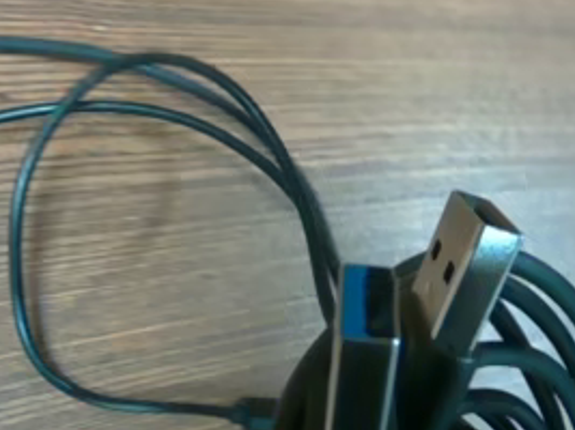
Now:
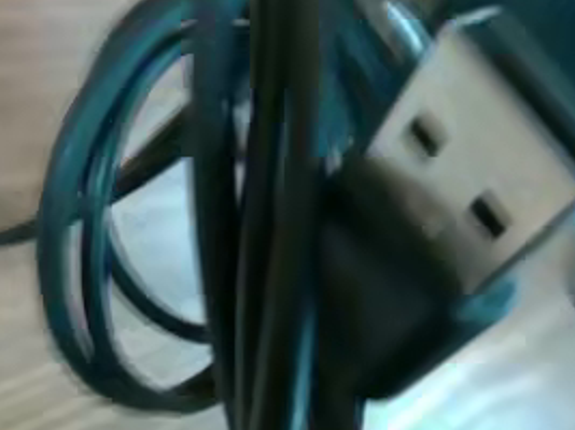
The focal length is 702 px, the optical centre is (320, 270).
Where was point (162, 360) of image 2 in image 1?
out of view
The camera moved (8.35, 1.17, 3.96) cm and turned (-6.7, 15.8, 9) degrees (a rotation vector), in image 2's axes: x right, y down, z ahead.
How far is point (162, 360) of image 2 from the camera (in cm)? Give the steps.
In image 1: out of view, so can't triangulate
Depth by eye ≈ 27.4 cm
